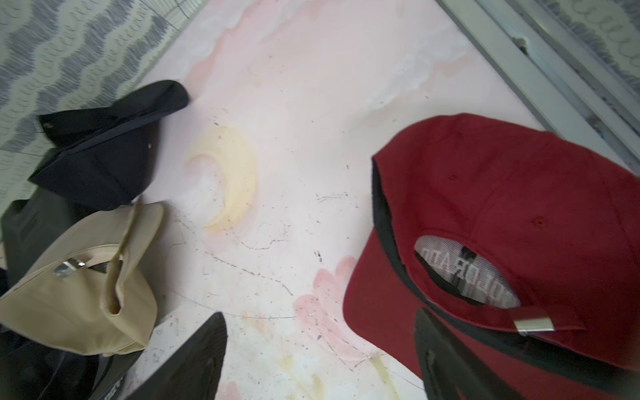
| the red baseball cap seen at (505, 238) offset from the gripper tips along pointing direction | 3.6 in |
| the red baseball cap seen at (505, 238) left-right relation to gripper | right |
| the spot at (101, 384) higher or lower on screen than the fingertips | lower |
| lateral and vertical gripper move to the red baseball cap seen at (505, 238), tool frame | right by 6.2 in, down by 1.0 in |
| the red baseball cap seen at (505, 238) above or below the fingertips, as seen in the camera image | above |
